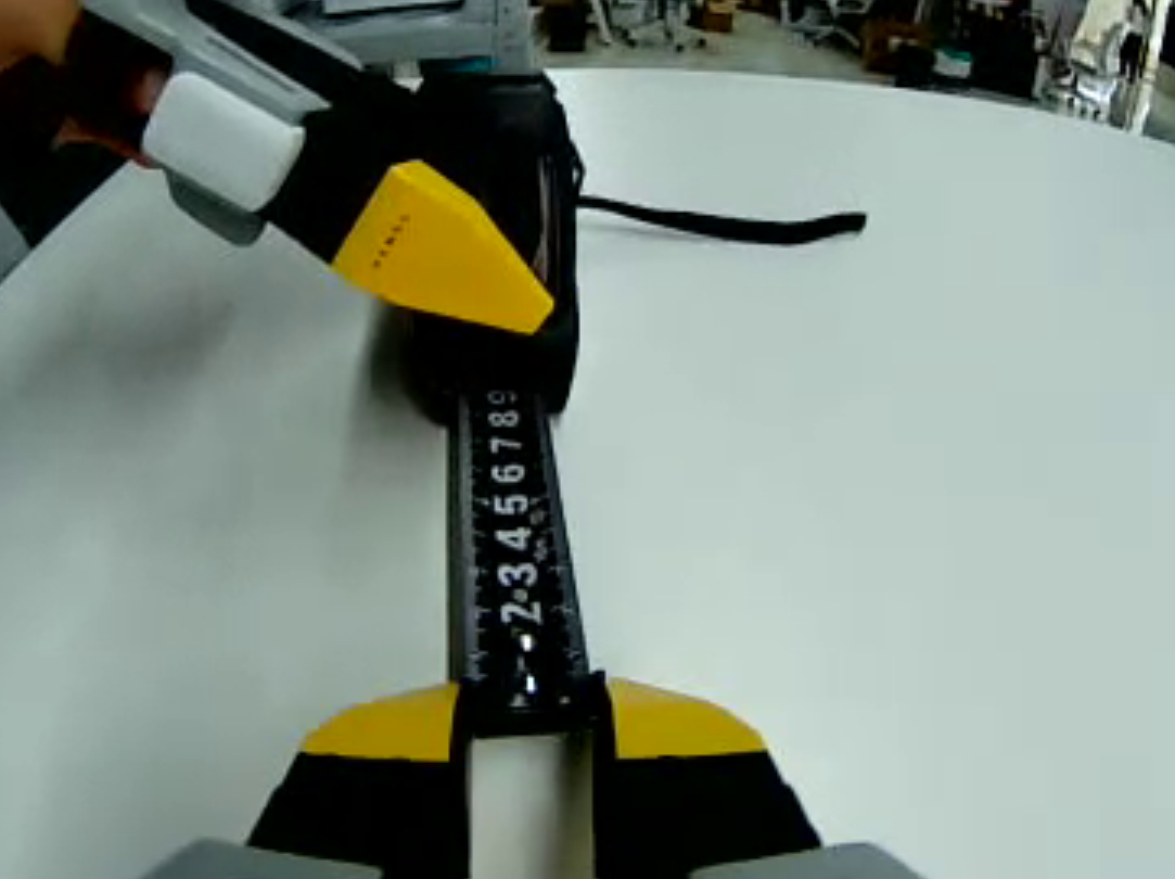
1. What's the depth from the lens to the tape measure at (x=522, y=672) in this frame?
11.6 centimeters
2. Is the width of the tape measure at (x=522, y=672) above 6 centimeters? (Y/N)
N
